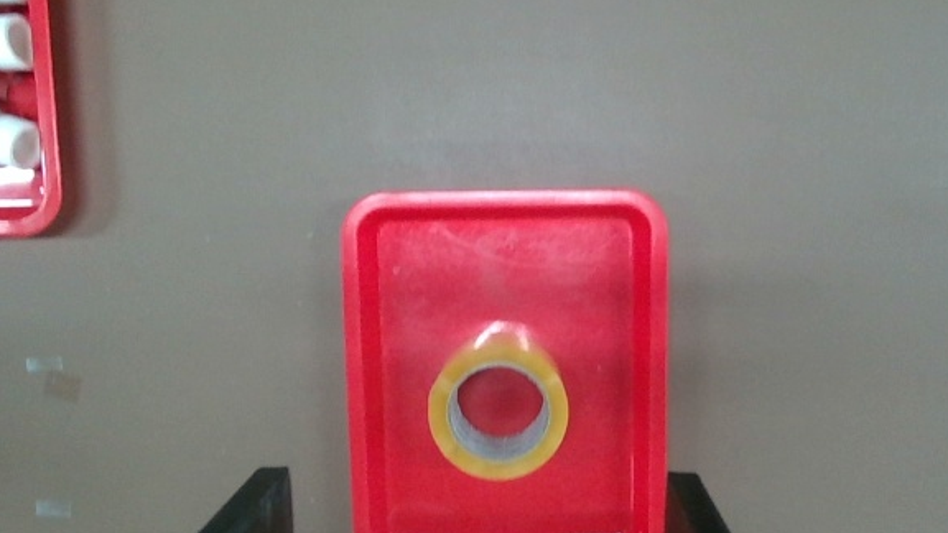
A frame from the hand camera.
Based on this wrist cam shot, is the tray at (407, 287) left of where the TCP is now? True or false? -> True.
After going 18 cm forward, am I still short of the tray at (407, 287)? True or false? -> True.
